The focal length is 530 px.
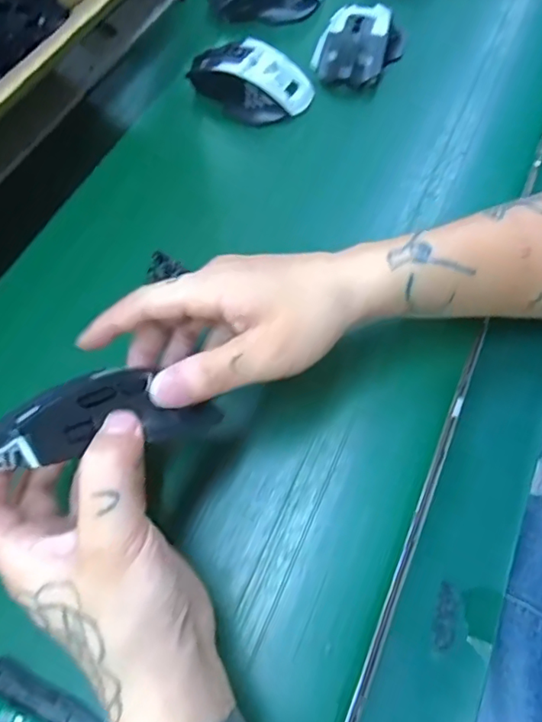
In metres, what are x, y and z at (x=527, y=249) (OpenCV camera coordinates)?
(0.143, -0.063, 0.285)

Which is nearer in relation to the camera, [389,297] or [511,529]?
[389,297]

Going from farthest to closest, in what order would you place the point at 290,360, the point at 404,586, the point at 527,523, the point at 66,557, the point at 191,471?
the point at 527,523 → the point at 191,471 → the point at 404,586 → the point at 290,360 → the point at 66,557

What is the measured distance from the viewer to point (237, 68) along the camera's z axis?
0.431 metres

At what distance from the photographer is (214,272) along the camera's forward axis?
0.879ft

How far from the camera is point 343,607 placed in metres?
0.288

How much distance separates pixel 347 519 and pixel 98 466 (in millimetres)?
155

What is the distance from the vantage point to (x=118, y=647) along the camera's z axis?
8.18 inches

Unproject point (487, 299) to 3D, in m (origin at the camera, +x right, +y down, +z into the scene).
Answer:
(0.129, -0.037, 0.306)

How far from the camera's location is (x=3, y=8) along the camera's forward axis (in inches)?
15.59

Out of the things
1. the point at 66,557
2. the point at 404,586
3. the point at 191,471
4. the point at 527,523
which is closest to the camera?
the point at 66,557

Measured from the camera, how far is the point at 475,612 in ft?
0.922

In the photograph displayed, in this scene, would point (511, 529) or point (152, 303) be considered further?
point (511, 529)

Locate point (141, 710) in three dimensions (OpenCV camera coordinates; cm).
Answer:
(-4.7, 12.8, 21.0)

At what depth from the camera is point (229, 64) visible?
0.431 meters

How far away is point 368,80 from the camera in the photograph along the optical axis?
0.439 metres

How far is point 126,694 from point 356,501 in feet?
0.502

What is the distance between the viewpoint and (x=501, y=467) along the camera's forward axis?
32.0cm

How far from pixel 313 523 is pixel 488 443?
118 millimetres

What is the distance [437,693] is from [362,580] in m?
0.062

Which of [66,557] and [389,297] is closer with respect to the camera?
[66,557]

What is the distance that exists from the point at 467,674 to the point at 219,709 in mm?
132

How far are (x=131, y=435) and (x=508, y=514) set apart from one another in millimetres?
219
